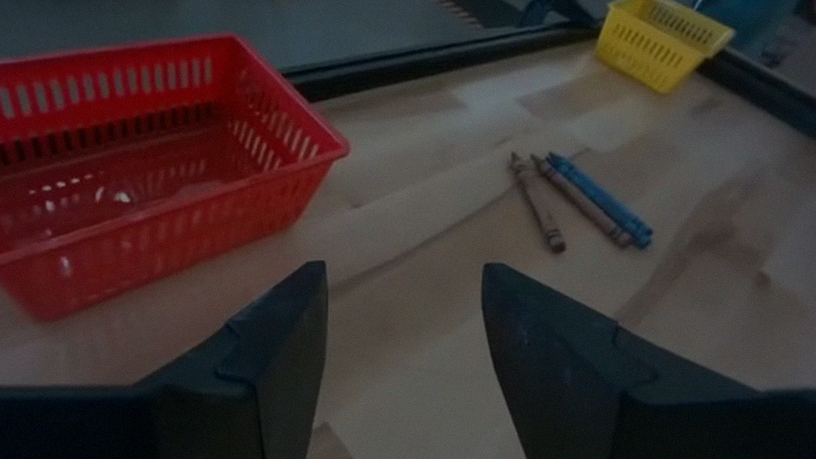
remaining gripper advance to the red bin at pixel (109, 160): 15.9 cm
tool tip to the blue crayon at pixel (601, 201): 28.1 cm
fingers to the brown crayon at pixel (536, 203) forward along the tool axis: 21.5 cm
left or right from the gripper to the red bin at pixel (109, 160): left
